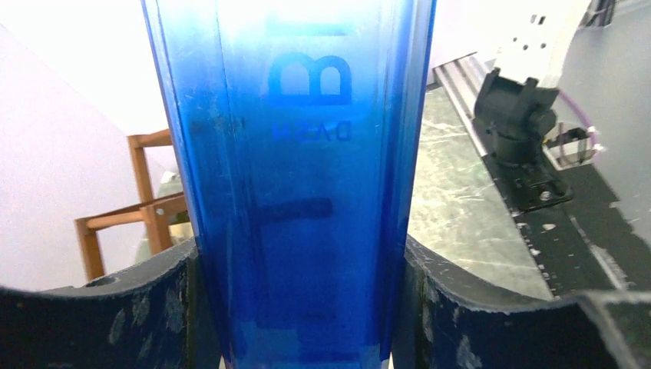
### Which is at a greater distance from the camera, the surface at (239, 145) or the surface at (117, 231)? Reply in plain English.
The surface at (117, 231) is deeper.

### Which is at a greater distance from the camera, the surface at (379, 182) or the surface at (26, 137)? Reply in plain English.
The surface at (26, 137) is deeper.

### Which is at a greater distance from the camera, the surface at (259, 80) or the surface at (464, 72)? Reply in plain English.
The surface at (464, 72) is deeper.

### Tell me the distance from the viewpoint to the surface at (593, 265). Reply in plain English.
Estimated at 38.4 centimeters.

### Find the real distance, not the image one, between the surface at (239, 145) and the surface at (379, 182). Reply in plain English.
About 3.6 centimeters apart.

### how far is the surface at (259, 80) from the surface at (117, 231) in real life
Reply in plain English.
About 75.1 centimeters.

